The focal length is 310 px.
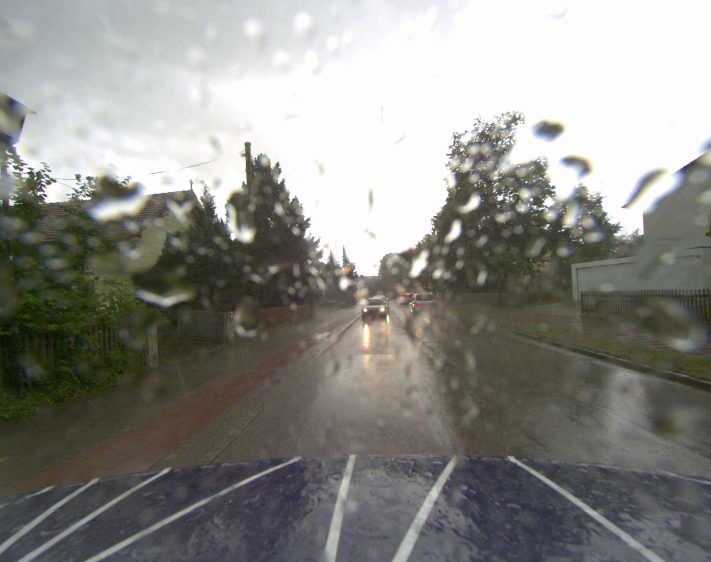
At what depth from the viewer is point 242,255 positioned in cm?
1237

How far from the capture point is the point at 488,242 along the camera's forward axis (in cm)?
2624

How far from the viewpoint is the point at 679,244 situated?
2051 cm

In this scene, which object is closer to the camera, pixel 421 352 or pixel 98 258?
pixel 98 258

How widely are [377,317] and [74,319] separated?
16.8 metres

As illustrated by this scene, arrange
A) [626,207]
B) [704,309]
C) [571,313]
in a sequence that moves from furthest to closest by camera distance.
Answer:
[626,207]
[571,313]
[704,309]

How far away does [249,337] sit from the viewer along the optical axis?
12.1 m

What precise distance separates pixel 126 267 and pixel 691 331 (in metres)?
19.3

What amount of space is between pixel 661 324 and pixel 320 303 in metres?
20.8

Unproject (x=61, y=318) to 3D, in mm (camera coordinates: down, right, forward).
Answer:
(596, -4611, 4769)

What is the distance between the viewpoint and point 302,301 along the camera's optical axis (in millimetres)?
24095

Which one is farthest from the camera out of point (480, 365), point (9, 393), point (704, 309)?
point (704, 309)

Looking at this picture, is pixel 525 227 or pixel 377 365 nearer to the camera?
pixel 377 365

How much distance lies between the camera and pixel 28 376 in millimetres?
4264

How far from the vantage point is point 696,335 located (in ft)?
27.7

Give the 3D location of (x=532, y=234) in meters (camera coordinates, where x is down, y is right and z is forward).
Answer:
(-3.47, 13.36, 23.61)

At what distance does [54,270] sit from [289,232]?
15.3 meters

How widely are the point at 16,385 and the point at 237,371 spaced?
342 centimetres

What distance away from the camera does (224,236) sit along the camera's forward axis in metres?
11.6

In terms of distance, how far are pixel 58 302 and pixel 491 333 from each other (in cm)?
1263

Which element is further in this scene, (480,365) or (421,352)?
(421,352)

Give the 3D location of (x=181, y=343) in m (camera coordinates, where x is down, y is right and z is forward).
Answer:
(2.22, -6.10, 10.64)

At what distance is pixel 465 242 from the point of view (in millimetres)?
26213
